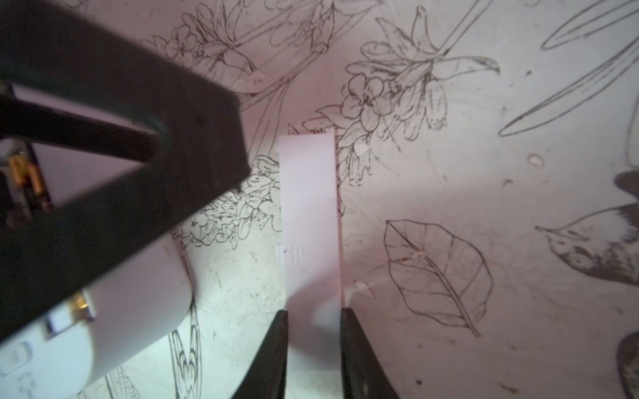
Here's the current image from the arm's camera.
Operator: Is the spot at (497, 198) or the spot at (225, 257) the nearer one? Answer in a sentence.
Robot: Pretty sure it's the spot at (497, 198).
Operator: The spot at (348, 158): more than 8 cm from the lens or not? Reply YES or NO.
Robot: YES
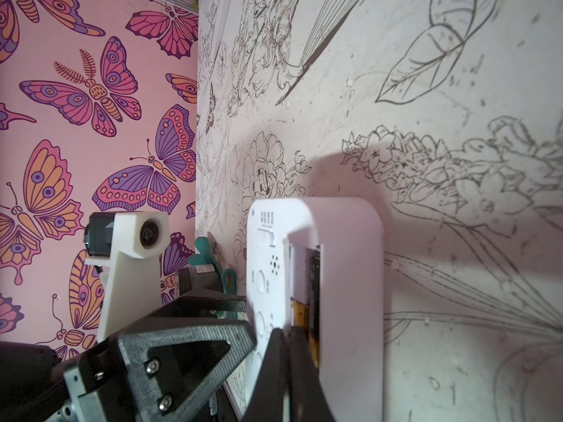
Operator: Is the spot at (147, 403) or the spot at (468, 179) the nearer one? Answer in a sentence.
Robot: Pretty sure it's the spot at (468, 179).
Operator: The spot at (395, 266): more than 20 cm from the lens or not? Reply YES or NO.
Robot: NO
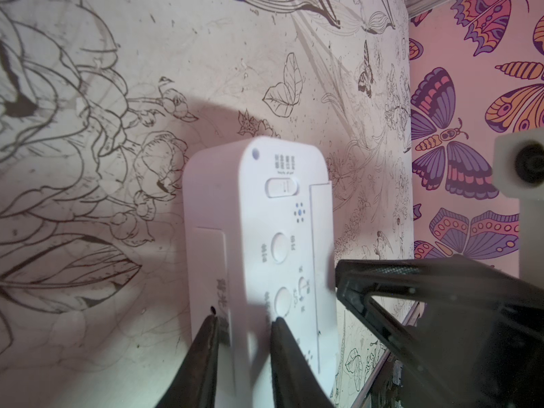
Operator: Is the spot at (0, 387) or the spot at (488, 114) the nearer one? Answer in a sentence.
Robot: Pretty sure it's the spot at (0, 387).
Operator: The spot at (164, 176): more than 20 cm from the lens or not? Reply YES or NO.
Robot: NO
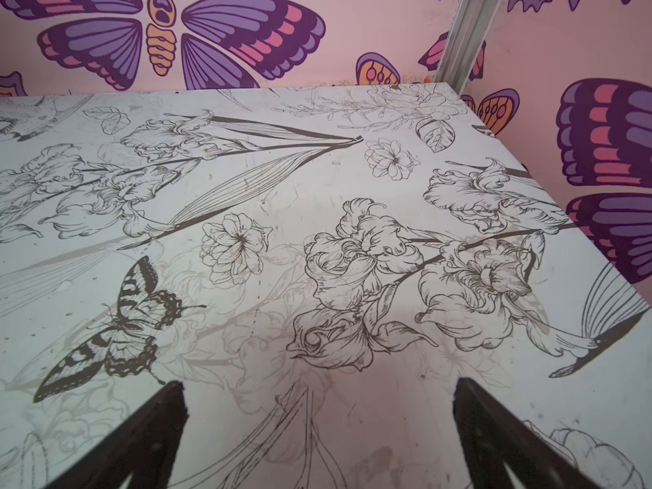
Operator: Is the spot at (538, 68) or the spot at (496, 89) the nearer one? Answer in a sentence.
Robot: Pretty sure it's the spot at (538, 68).
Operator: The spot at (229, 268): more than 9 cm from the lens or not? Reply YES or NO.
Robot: YES
